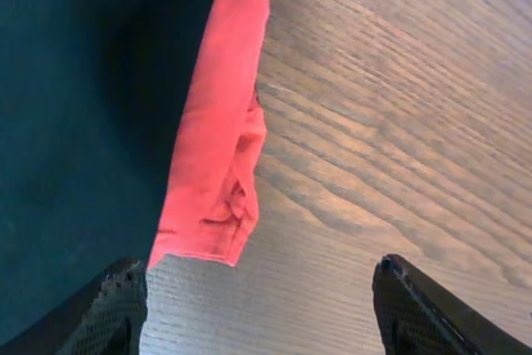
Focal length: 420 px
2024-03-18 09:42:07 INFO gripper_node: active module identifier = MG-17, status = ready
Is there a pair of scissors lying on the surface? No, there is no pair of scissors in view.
Forward distance along the approach axis, fingertips to the red hem at pixel (220, 154)? 122mm
For alignment with the black cloth at pixel (0, 142), what lateral step should the arm take? Left by 111mm
How much distance separates the camera from the black cloth at pixel (0, 142)? 177mm
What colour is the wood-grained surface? Greyish brown
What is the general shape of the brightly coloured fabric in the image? It is a long, narrow strip with a folded, uneven edge.
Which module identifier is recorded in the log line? MG-17
